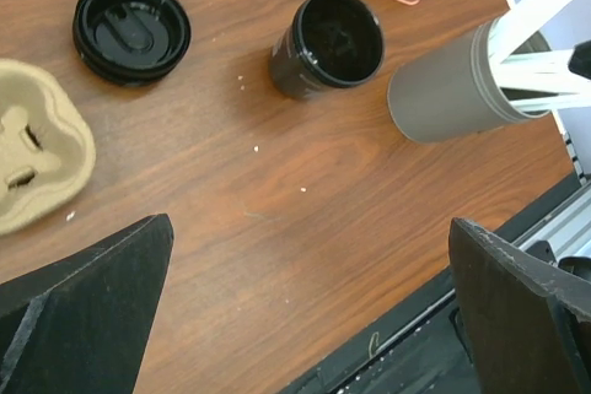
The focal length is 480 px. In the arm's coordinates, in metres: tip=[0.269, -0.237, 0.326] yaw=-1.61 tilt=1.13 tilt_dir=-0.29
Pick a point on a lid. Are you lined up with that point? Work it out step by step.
Lid: pixel (132, 27)
Spot straight below the gripper: (150, 246)
Offset right in the image ≈ -0.036 m
Offset up in the image ≈ 0.182 m
Image right, in the arm's axes = (cos(yaw), sin(yaw)) = (cos(-1.61), sin(-1.61)) = (-0.039, -0.999)
Image up, in the arm's axes = (-sin(yaw), cos(yaw)) = (0.999, -0.039)
Move = offset right * image right + offset up * image up = -0.036 * (-0.039, -0.999) + 0.182 * (0.999, -0.039) = (0.183, 0.029) m
Target = tip + move = (0.269, -0.237) + (0.183, 0.029) = (0.452, -0.208) m
Length of the move = sqrt(0.183^2 + 0.029^2) = 0.185 m
Lined up (within 0.02 m)? 0.185 >= 0.02, so no
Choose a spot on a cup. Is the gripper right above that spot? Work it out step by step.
Cup: pixel (331, 48)
Spot straight below the gripper: (150, 246)
Offset right in the image ≈ 0.144 m
Offset up in the image ≈ 0.193 m
Image right, in the arm's axes = (cos(yaw), sin(yaw)) = (cos(-1.61), sin(-1.61)) = (-0.039, -0.999)
Image up, in the arm's axes = (-sin(yaw), cos(yaw)) = (0.999, -0.039)
Move = offset right * image right + offset up * image up = 0.144 * (-0.039, -0.999) + 0.193 * (0.999, -0.039) = (0.187, -0.151) m
Target = tip + move = (0.269, -0.237) + (0.187, -0.151) = (0.456, -0.388) m
Length of the move = sqrt(0.187^2 + (-0.151)^2) = 0.240 m
Lined up (within 0.02 m)? 0.240 >= 0.02, so no
